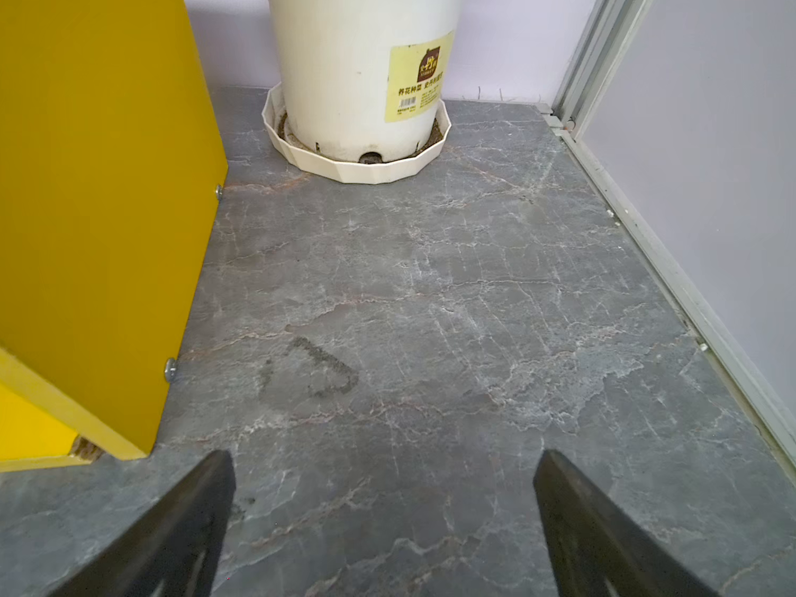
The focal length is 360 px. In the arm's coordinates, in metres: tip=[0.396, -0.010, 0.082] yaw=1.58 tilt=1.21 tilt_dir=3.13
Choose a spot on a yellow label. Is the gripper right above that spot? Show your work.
Yellow label: pixel (418, 62)
Where the gripper would land: (369, 523)
Offset right in the image ≈ 0.026 m
Offset up in the image ≈ 0.235 m
Image right, in the arm's axes = (cos(yaw), sin(yaw)) = (cos(1.58), sin(1.58)) = (-0.009, 1.000)
Image up, in the arm's axes = (-sin(yaw), cos(yaw)) = (-1.000, -0.009)
Move = offset right × image right + offset up × image up = 0.026 × (-0.009, 1.000) + 0.235 × (-1.000, -0.009) = (-0.235, 0.024) m
New position = tip + move = (0.396, -0.010) + (-0.235, 0.024) = (0.161, 0.014) m
Length of the move = √((-0.235)² + 0.024²) = 0.236 m
Lined up (within 0.02 m)? 0.236 ≥ 0.02, so no
